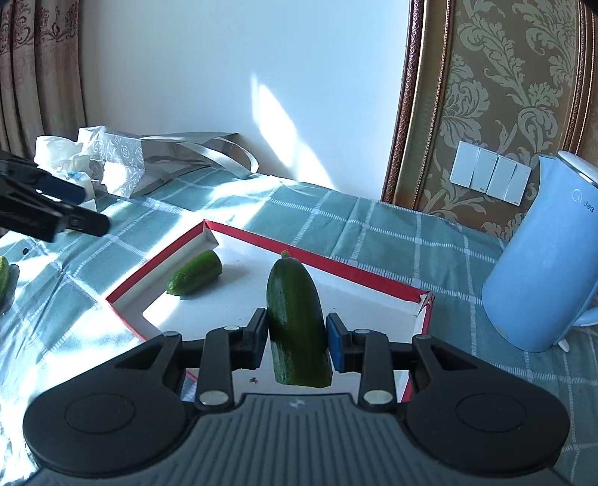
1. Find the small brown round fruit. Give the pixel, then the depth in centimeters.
I don't see the small brown round fruit anywhere in the frame.
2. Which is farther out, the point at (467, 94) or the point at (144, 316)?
the point at (467, 94)
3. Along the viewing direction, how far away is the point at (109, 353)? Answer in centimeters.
23.7 centimeters
